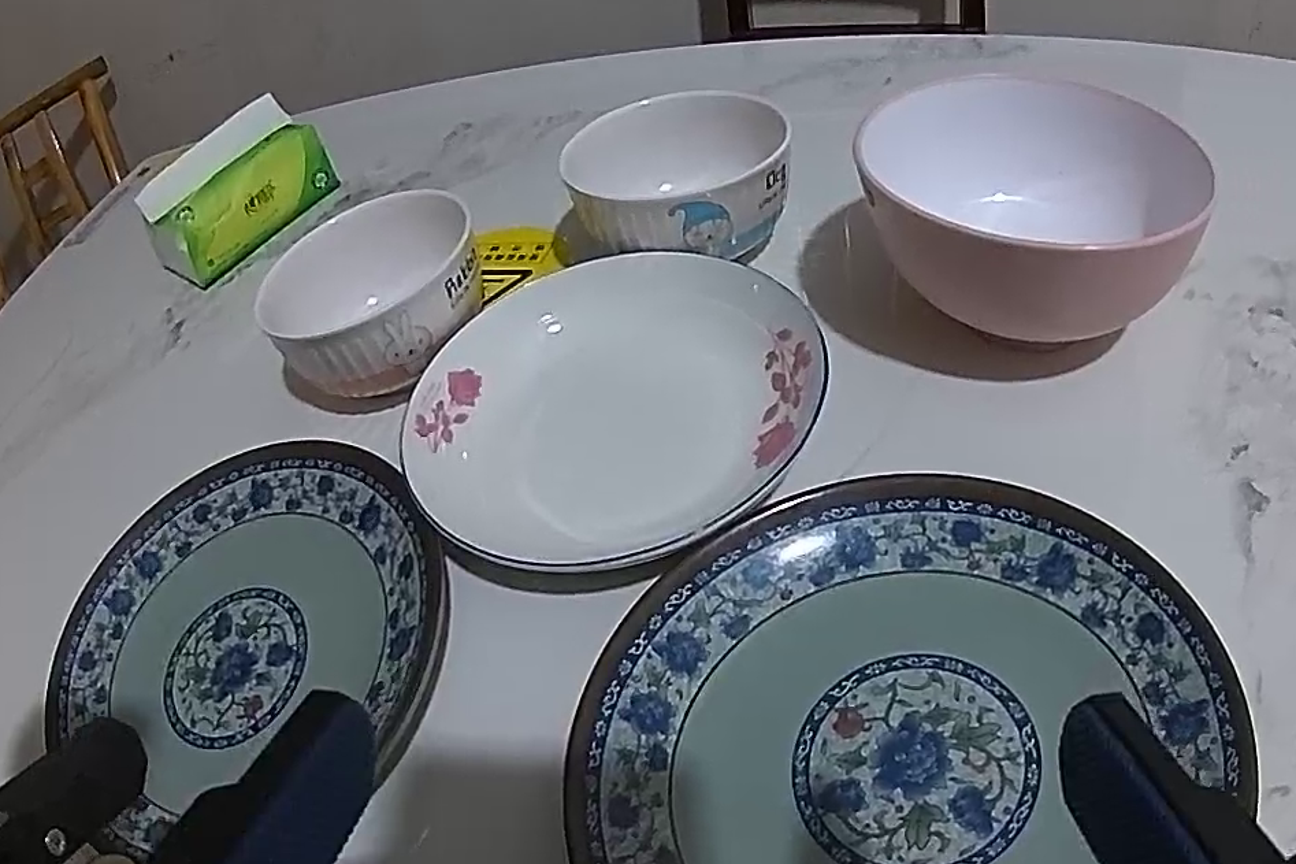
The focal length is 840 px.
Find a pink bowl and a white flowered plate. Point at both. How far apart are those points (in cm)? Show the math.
Pink bowl: at (1043, 214), depth ≈ 38.2 cm
White flowered plate: at (626, 399), depth ≈ 35.6 cm
Offset in the image plane ≈ 22.1 cm
Depth offset = 38.2 - 35.6 = 2.6 cm
Distance = √(offset in the image plane² + depth offset²) = √(22.1² + 2.6²) = 22.3 cm
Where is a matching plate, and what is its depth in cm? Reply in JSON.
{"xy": [290, 573], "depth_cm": 31.2}
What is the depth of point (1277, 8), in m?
0.976
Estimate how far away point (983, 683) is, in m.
0.240
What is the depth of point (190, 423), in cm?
40.2
